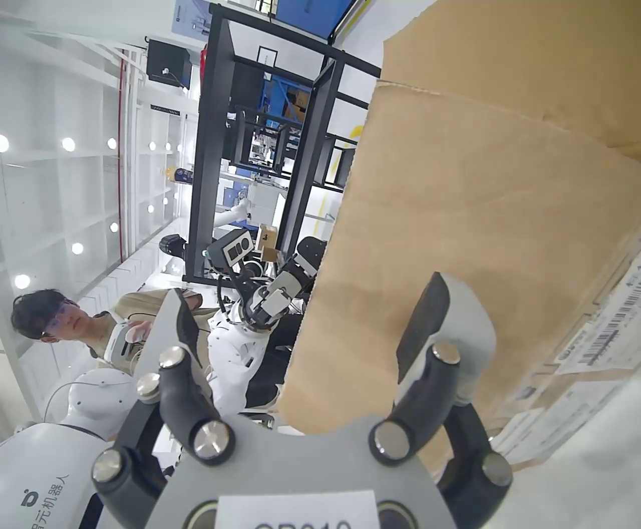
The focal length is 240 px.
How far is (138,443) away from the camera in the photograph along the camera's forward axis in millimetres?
66

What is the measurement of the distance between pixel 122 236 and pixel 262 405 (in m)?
4.969

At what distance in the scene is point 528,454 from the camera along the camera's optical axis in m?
0.170

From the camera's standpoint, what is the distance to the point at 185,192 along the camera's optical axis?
17.483 ft

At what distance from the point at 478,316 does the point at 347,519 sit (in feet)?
0.218

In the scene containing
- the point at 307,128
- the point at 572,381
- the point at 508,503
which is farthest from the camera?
the point at 307,128

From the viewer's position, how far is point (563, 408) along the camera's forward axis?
0.151 metres

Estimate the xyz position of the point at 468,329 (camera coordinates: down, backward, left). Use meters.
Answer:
(0.021, -0.077, -0.049)

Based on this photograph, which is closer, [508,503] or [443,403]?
[443,403]

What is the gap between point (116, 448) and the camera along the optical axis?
0.063 metres

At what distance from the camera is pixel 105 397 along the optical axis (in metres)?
0.457

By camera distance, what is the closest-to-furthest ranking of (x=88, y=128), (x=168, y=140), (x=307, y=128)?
(x=307, y=128)
(x=88, y=128)
(x=168, y=140)

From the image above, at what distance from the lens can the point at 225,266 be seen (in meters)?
0.335

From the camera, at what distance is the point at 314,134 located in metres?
0.782

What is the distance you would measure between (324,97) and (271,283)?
0.684 meters

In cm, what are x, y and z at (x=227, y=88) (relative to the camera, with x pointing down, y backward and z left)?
(-61.4, -81.5, 30.6)

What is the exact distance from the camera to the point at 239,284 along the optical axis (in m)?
0.356

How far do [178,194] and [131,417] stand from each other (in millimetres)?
6235

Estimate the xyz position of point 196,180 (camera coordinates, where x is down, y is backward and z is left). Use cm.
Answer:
(-24.9, -71.3, 35.6)

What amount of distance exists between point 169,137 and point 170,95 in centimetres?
97.6

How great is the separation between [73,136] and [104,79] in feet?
3.366

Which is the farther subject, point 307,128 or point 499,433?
point 307,128
